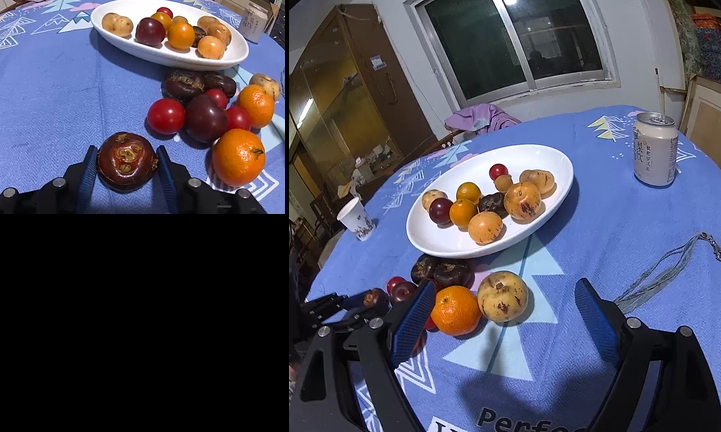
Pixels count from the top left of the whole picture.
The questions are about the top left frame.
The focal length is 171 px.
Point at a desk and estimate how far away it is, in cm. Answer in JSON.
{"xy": [32, 106], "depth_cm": 15.6}
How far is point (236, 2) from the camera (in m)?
0.948
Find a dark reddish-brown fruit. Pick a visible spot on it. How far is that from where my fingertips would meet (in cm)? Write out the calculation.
Where the fingertips would meet: at (125, 152), depth ≈ 13.1 cm
Dark reddish-brown fruit: at (127, 161), depth ≈ 10.1 cm
Forward = object depth - fingertip depth = 10.1 - 13.1 = -3.0 cm
Right of the fingertips ≈ 0.1 cm
Down from the fingertips ≈ -0.2 cm
Distance = √(forward² + right² + down²) = √((-3.0)² + 0.1² + (-0.2)²) = 3.0 cm
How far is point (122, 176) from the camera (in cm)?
9.7
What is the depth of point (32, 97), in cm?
16.4
